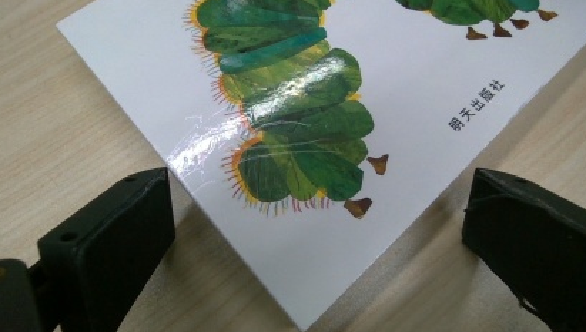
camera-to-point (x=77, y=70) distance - 12.2 cm
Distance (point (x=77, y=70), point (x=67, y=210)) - 5.8 cm
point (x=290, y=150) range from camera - 8.4 cm
